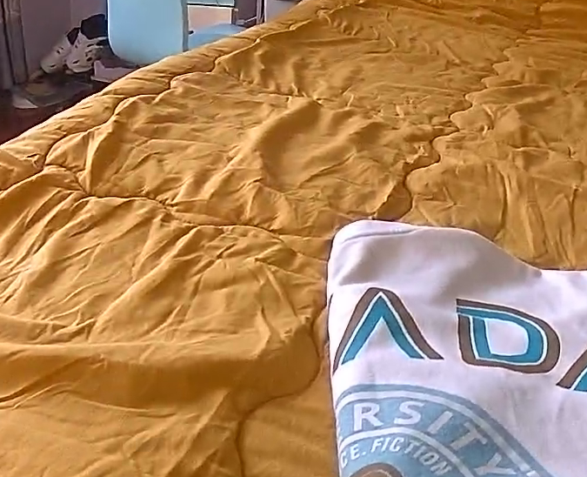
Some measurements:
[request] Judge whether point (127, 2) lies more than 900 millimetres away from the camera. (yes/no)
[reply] Yes
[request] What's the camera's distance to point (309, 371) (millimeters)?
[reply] 406 millimetres
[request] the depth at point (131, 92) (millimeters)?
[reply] 773 millimetres
